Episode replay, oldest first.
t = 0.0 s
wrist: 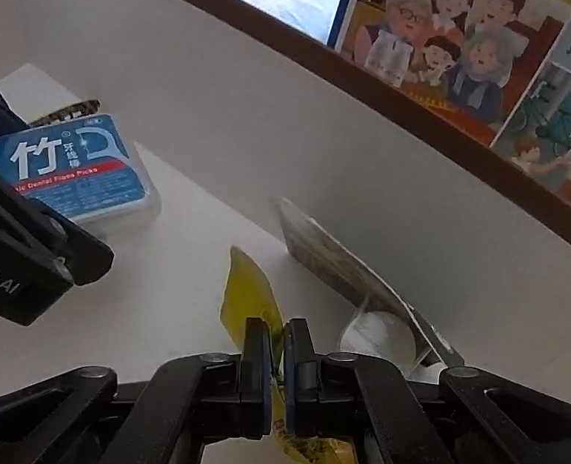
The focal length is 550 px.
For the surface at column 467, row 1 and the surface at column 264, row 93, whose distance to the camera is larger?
The surface at column 467, row 1.
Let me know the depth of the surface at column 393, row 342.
Around 218 millimeters.
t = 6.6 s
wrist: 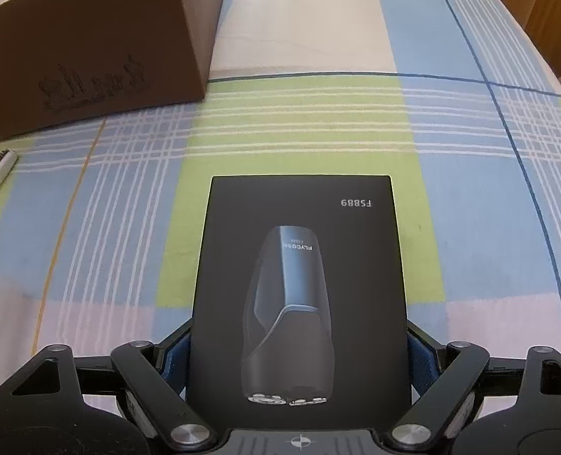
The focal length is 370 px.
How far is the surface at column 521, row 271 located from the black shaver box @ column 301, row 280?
Around 138 millimeters.
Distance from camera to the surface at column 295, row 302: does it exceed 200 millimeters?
No.
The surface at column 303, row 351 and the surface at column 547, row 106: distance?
Around 282 millimeters.
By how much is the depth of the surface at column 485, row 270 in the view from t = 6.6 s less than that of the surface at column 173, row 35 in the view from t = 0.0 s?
44 millimeters.
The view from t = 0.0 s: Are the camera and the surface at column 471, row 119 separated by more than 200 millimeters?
Yes.
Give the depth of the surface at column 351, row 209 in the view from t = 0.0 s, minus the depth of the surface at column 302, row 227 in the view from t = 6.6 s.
99 millimeters.
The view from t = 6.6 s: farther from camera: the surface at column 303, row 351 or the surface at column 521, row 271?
The surface at column 521, row 271.
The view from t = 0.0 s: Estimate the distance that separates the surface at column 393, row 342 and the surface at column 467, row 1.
Around 176 millimeters.
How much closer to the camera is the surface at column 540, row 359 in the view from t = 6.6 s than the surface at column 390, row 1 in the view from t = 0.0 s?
207 millimeters.
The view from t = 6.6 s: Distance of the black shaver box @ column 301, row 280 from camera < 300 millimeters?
Yes.
